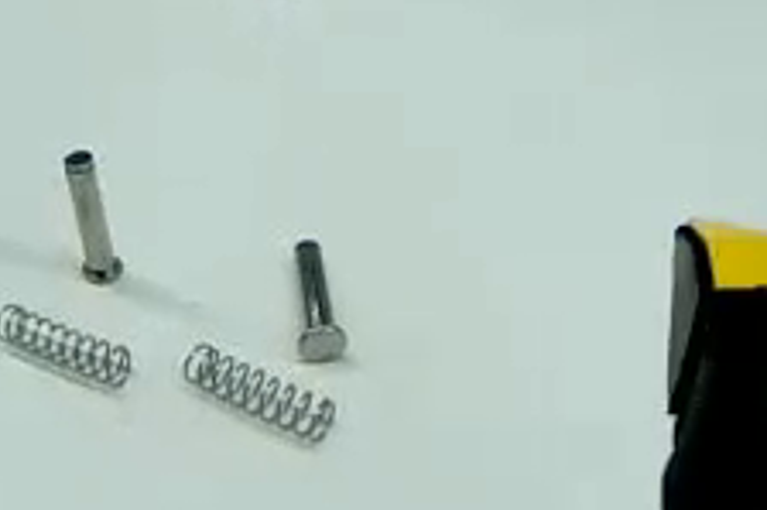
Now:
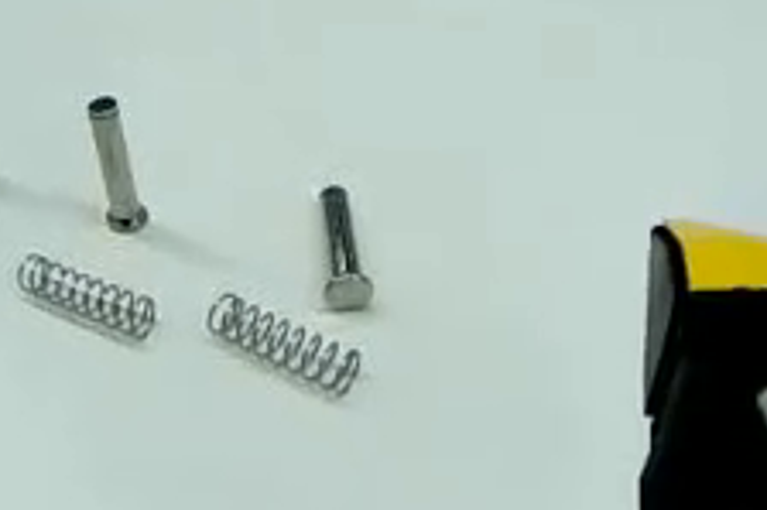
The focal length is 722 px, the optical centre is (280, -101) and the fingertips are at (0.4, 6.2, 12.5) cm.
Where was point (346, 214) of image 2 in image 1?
[320, 268]
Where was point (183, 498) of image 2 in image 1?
out of view
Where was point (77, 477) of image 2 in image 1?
out of view
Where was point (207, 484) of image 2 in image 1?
out of view
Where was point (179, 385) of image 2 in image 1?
[155, 433]
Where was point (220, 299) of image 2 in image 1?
[195, 350]
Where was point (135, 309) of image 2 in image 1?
[111, 359]
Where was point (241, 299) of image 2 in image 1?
[216, 350]
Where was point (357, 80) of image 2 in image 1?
[330, 135]
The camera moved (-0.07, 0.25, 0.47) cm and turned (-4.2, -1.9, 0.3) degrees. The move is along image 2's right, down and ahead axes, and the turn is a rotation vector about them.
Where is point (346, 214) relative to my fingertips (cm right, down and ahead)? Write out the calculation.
Same point in image 1: (320, 268)
Lens distortion: too large to triangulate
Depth by eye ~ 25.1 cm
Right of the camera ~ 2.5 cm
Down from the camera ~ 11.8 cm
Offset = (right, down, depth) - fingertips = (2.5, 11.8, 25.1) - (0.4, 6.2, 12.5) = (2.1, 5.6, 12.6) cm
Between the fingers? no
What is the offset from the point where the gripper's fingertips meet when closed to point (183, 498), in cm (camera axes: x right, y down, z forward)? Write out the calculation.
Same point in image 1: out of view, so can't triangulate
Depth by eye ~ 14.8 cm
Right of the camera ~ -2.7 cm
Down from the camera ~ 16.7 cm
Offset = (right, down, depth) - fingertips = (-2.7, 16.7, 14.8) - (0.4, 6.2, 12.5) = (-3.1, 10.5, 2.3) cm
Between the fingers? no
